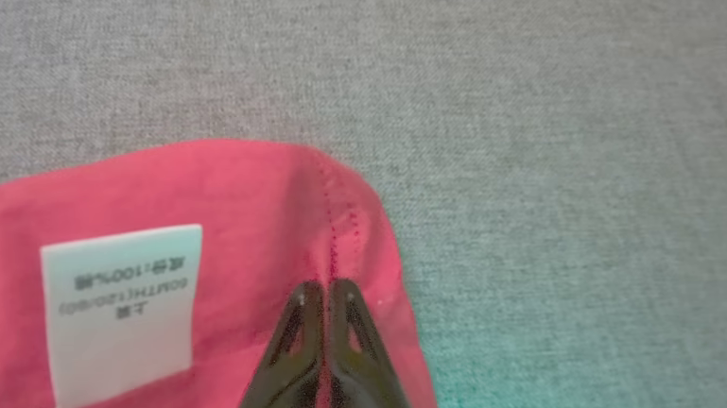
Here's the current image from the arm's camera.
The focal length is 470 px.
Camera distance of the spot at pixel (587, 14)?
Roughly 15.9 centimetres.
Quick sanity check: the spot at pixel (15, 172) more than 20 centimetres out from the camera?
Nope
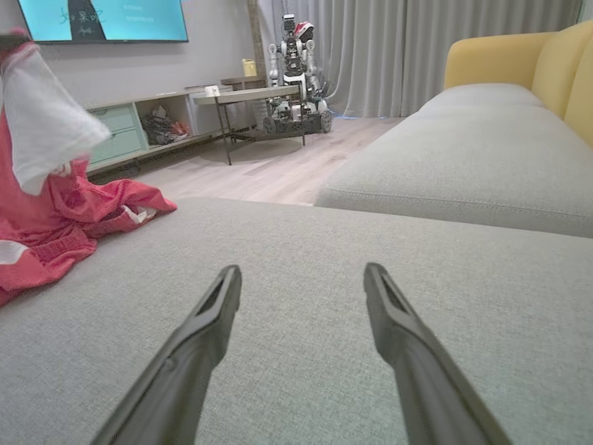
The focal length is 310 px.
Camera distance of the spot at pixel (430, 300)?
Roughly 23.6 centimetres.
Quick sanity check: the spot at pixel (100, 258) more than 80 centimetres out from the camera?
Nope
